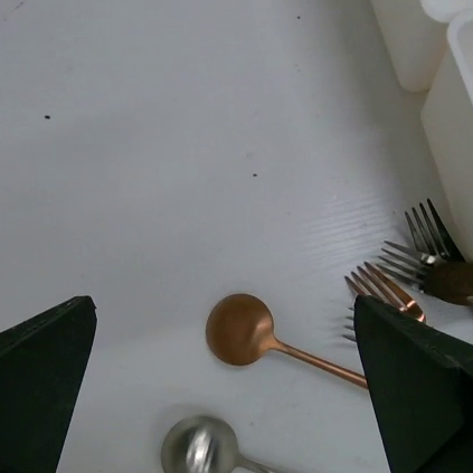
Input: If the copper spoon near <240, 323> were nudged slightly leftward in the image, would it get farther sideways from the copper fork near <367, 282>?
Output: yes
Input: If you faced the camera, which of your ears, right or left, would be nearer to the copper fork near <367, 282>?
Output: left
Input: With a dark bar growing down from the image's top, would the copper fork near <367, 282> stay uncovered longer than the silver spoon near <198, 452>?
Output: no
